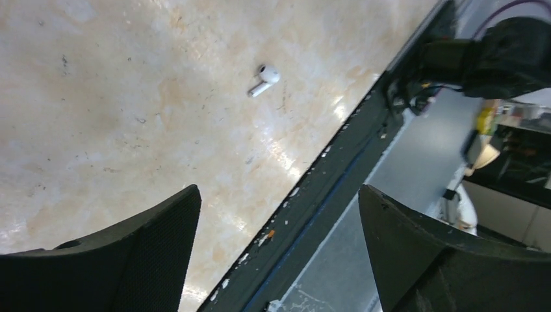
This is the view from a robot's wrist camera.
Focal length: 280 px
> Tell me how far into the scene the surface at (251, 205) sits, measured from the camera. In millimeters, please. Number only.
292
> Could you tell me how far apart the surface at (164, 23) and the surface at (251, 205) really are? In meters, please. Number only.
0.181
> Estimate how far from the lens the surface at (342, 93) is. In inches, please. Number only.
13.0
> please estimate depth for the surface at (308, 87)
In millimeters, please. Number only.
291
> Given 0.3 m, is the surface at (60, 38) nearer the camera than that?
Yes
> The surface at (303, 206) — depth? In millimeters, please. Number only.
350
